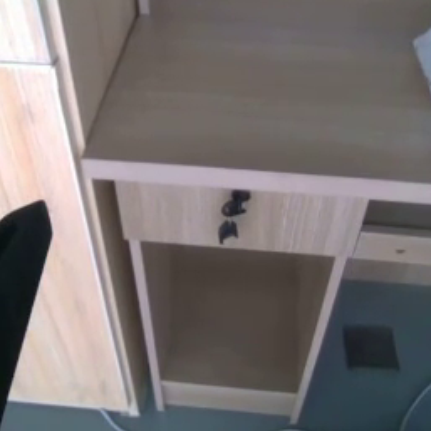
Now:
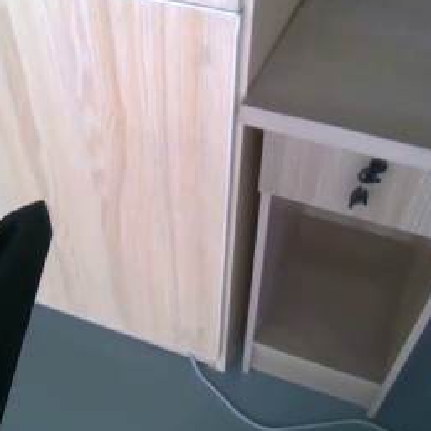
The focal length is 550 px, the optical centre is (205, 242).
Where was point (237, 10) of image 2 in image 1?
[50, 62]
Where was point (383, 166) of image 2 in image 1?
[245, 196]
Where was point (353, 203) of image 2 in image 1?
[223, 237]
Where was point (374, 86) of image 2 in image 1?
[221, 111]
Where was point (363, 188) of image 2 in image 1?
[230, 221]
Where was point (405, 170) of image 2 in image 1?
[268, 197]
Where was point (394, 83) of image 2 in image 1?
[241, 103]
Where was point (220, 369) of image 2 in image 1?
[134, 414]
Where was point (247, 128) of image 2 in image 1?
[95, 181]
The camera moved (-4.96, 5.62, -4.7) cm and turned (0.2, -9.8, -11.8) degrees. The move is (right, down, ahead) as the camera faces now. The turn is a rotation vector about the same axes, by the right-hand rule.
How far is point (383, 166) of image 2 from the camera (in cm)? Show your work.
Same point in image 1: (245, 196)
Lens distortion: small
Without the rotation = (245, 196) rotated by (-0.2, 9.8, 11.8) degrees = (350, 216)
Disparity in y = 216 - 166 = 50 px
Pixels from centre = 216 - 242 = -26 px
Depth = (focal length · move down - pixels from centre · move ahead) / disparity = (550 · 5.62 - (-26) · (-4.7)) / 50 = (3091 - 122.2) / 50 = 2968.8 / 50 = 59.4 cm
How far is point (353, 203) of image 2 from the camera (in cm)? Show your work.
Same point in image 1: (223, 237)
Lens distortion: small
Without the rotation = (223, 237) rotated by (-0.2, 9.8, 11.8) degrees = (318, 253)
Disparity in y = 253 - 203 = 50 px
Pixels from centre = 253 - 242 = 11 px
Depth = (focal length · move down - pixels from centre · move ahead) / disparity = (550 · 5.62 - 11 · (-4.7)) / 50 = (3091 - (-51.7)) / 50 = 3142.7 / 50 = 62.9 cm
